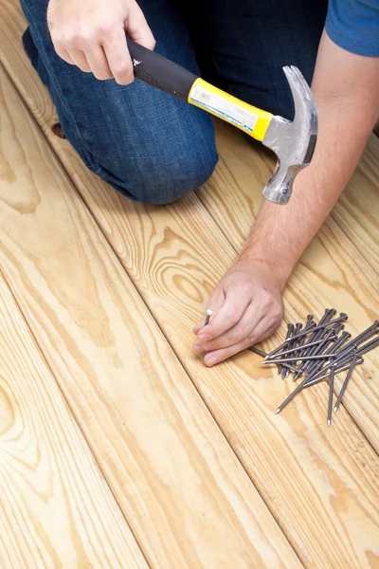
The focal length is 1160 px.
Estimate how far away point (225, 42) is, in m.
1.679
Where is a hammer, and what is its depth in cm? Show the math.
Position in the image: (243, 114)
Opposite edges: (129, 49), (311, 154)
Span in the image = √((311 - 129)² + (154 - 49)²) = 210 px
Physical span ≈ 20.2 cm
Distance from the camera = focal length × physical span / span in the image = 1160 × 20.2 / 210 = 111.6 cm
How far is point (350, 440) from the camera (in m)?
1.311
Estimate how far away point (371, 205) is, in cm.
160.6
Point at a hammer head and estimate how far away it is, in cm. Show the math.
Position in the image: (292, 138)
Opposite edges: (279, 203), (301, 74)
Span in the image = √((301 - 279)² + (203 - 74)²) = 131 px
Physical span ≈ 12.5 cm
Distance from the camera = focal length × physical span / span in the image = 1160 × 12.5 / 131 = 110.7 cm
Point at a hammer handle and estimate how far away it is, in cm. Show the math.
Position in the image: (196, 91)
Opposite edges: (130, 53), (266, 129)
Span in the image = √((266 - 130)² + (129 - 53)²) = 156 px
Physical span ≈ 15.3 cm
Distance from the camera = focal length × physical span / span in the image = 1160 × 15.3 / 156 = 113.8 cm
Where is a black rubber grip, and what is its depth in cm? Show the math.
Position in the image: (160, 71)
Opposite edges: (126, 40), (189, 90)
Span in the image = √((189 - 126)² + (90 - 40)²) = 80 px
Physical span ≈ 8.0 cm
Distance from the camera = focal length × physical span / span in the image = 1160 × 8.0 / 80 = 116.0 cm
